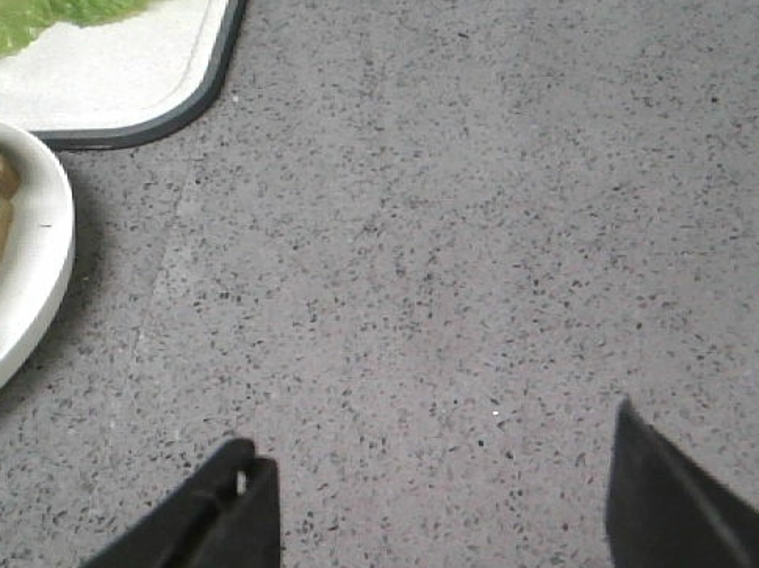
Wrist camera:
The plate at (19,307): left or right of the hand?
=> left
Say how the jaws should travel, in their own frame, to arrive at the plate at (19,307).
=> left by 15.6 centimeters / down by 4.2 centimeters / forward by 16.9 centimeters
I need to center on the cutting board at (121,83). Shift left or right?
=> left
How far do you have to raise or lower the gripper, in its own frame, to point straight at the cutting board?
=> up by 2.7 centimeters
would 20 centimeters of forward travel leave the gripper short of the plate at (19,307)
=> no
